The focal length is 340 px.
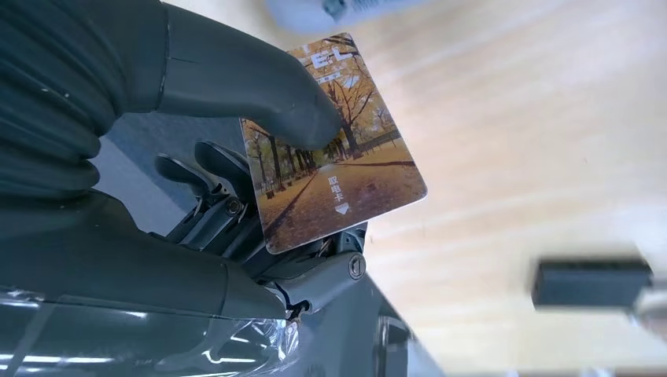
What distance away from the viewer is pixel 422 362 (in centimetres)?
43.0

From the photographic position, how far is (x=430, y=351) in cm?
39.1

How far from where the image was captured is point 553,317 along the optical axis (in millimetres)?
308

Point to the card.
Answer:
(347,181)

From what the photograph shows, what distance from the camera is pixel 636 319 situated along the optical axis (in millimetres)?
287
